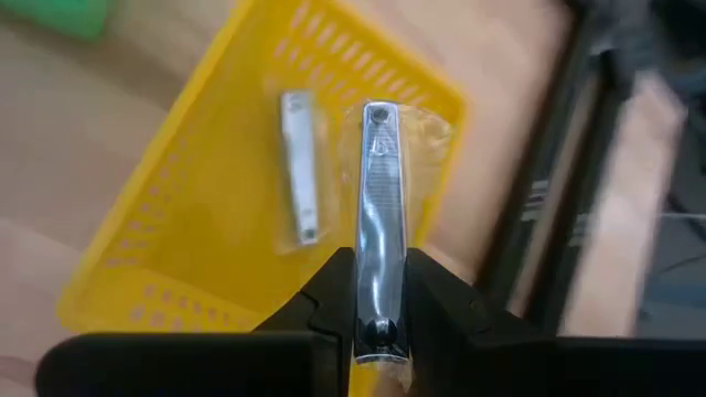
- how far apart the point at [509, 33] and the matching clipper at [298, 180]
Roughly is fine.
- Roughly 10 inches.
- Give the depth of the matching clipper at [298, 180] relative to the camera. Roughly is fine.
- It's roughly 8 inches from the lens.
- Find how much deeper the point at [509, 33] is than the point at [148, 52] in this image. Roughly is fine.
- 5 inches behind.
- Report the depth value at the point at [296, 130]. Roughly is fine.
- 8 inches.
